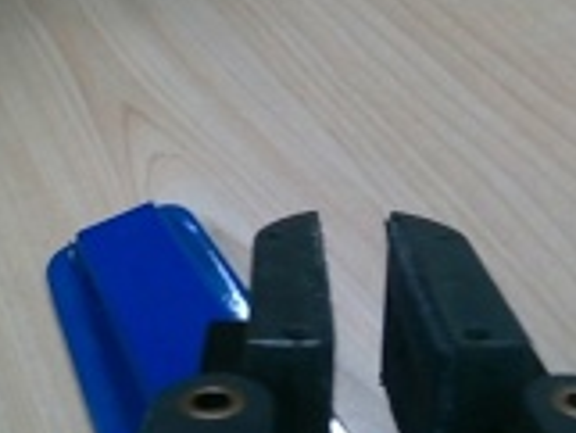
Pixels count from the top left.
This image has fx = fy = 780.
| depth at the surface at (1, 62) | 316 millimeters |
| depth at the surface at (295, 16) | 322 millimeters |
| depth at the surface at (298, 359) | 73 millimeters |
